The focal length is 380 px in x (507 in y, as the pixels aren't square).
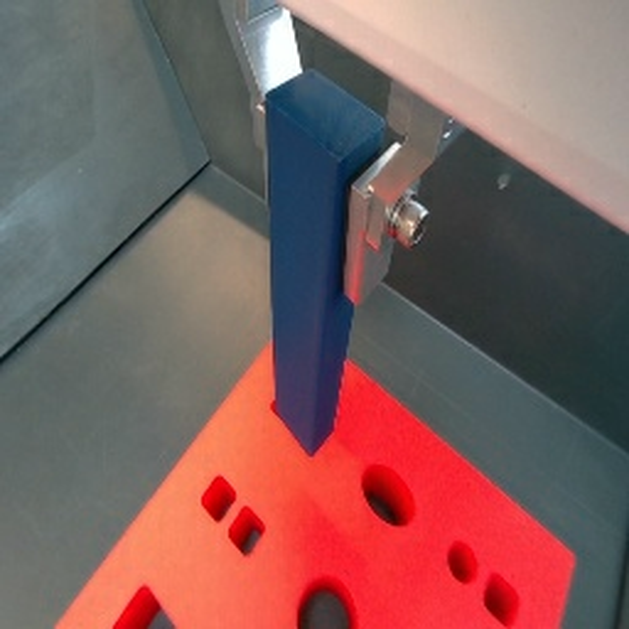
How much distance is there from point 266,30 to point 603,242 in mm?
272

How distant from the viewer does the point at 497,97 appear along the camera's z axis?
0.067 metres

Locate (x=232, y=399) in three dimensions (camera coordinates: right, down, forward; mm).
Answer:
(-55, 47, 283)

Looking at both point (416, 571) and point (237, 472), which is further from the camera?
point (237, 472)

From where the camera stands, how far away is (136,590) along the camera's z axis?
22.7 centimetres

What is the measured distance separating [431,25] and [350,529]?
0.225 metres

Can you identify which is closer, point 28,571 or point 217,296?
point 28,571

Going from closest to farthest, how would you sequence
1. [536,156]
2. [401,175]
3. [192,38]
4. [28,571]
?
[536,156] → [401,175] → [28,571] → [192,38]

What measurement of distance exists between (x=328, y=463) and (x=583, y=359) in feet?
0.729

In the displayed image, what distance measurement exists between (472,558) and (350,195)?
20.9cm

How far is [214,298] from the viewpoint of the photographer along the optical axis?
38.7 centimetres

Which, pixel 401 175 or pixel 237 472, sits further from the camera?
pixel 237 472

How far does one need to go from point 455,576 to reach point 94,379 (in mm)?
318

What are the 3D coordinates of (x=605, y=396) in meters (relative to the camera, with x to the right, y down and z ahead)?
(0.245, 0.051, 0.311)

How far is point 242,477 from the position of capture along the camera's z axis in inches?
10.14

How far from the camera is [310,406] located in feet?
0.616

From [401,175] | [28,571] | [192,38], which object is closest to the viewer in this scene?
[401,175]

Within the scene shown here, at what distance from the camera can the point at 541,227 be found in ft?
0.959

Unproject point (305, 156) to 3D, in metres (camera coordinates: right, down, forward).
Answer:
(0.000, -0.035, 0.114)

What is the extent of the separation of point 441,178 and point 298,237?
23.2cm

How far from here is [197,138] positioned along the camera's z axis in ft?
1.535

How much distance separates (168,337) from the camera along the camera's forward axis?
1.198 feet

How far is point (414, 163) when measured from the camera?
0.358 ft
